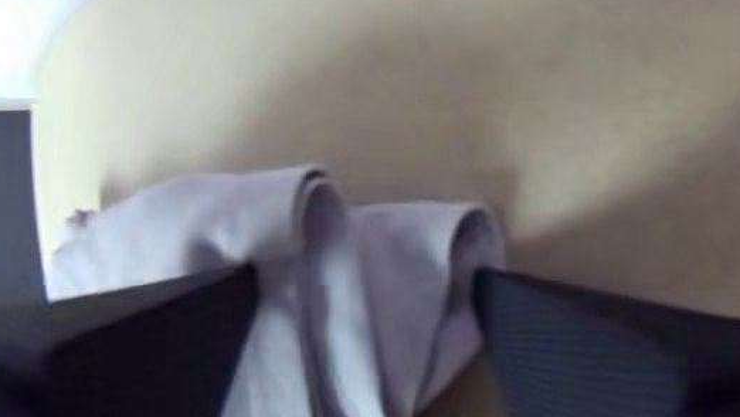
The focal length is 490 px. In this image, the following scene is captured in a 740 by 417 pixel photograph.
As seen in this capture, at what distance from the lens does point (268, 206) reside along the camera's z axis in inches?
4.34

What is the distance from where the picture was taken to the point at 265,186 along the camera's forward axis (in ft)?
0.37

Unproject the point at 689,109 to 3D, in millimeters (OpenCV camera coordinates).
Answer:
(60, -17, 76)

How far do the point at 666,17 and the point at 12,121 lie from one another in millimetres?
1736

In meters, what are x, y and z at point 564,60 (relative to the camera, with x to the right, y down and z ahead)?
(0.040, -0.030, 0.092)

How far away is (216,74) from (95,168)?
187 mm

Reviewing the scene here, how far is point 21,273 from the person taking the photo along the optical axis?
51.64 inches

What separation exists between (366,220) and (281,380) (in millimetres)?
47

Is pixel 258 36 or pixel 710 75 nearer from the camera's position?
pixel 710 75

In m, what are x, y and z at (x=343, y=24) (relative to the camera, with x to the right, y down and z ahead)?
(-0.007, -0.052, 0.131)

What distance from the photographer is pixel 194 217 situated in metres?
0.12

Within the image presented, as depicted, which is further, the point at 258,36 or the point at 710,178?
the point at 258,36

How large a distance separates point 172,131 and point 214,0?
0.07 meters

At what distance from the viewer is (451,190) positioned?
0.12m

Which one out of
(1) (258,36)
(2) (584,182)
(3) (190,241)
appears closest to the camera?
(2) (584,182)

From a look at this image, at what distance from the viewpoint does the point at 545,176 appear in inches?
3.91

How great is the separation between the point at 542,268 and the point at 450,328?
2.6cm

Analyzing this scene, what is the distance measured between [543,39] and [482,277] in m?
0.05

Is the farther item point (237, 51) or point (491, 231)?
point (237, 51)

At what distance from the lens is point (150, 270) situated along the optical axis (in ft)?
0.43

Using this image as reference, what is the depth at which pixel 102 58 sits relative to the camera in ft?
0.91

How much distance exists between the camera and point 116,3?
0.26 meters

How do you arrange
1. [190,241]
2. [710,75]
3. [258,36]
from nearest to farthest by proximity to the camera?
[710,75] < [190,241] < [258,36]
